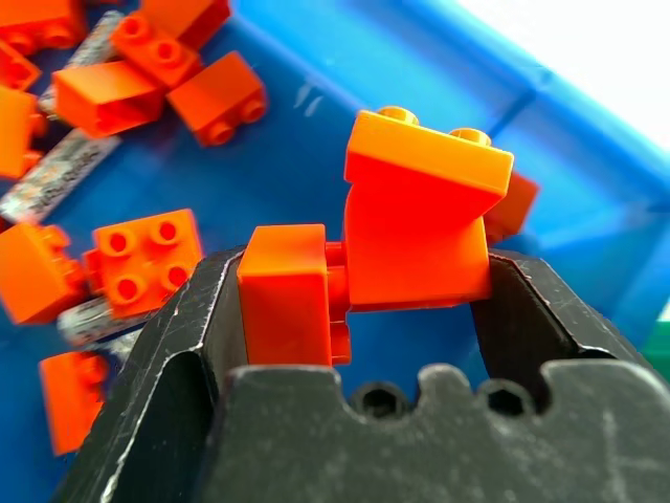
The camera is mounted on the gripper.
<question>what depth is pixel 144,162 at</question>
<answer>Approx. 0.16 m</answer>
<question>what depth is pixel 29,279 at</question>
<answer>Approx. 0.14 m</answer>
<question>what depth is pixel 22,94 at</question>
<answer>Approx. 0.15 m</answer>
<question>what depth is pixel 224,107 at</question>
<answer>Approx. 0.15 m</answer>
<question>what depth is pixel 249,202 at</question>
<answer>Approx. 0.16 m</answer>
<question>what depth is pixel 294,286 at</question>
<answer>Approx. 0.09 m</answer>
